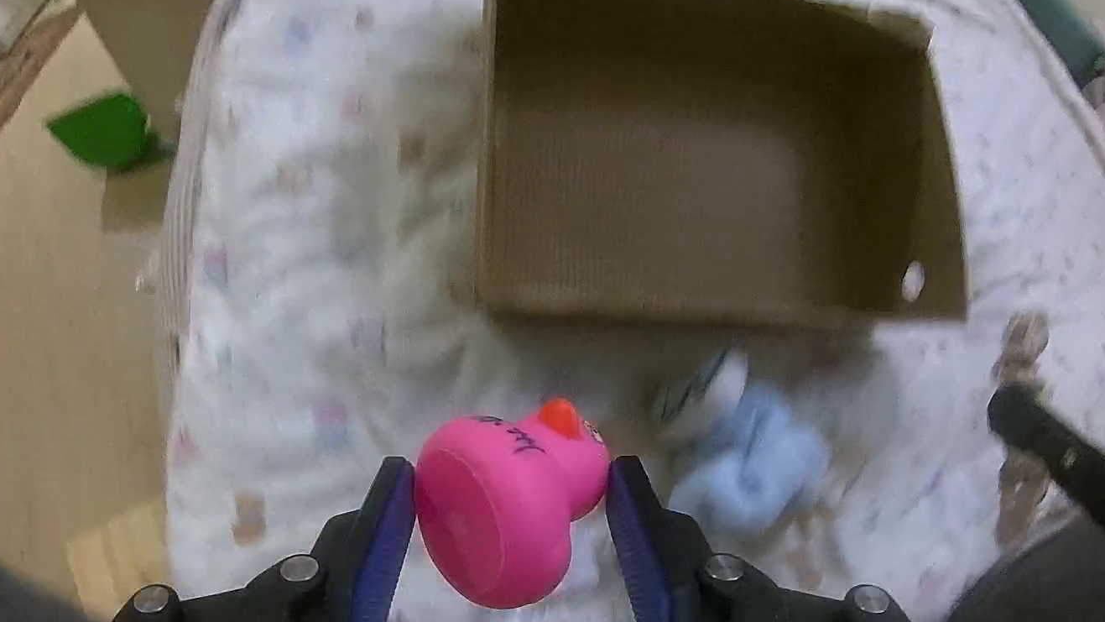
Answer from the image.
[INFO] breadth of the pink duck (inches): 1.6
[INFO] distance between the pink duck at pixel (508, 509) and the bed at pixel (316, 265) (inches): 9.5
